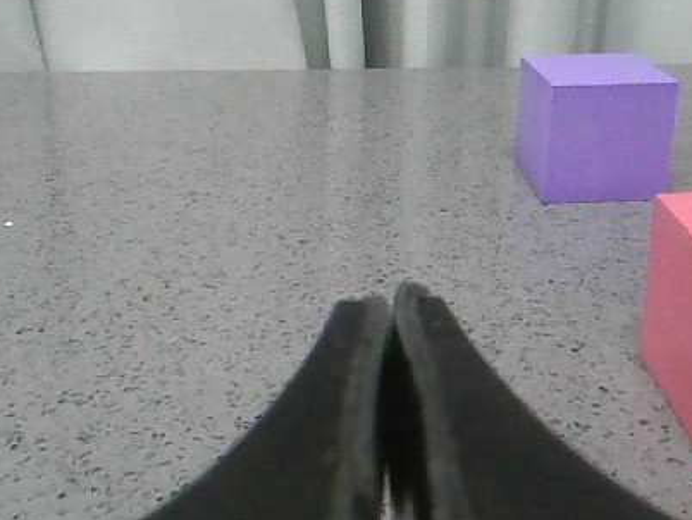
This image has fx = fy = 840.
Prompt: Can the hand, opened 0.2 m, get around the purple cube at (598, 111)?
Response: yes

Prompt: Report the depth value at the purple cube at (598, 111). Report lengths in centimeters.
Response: 39.5

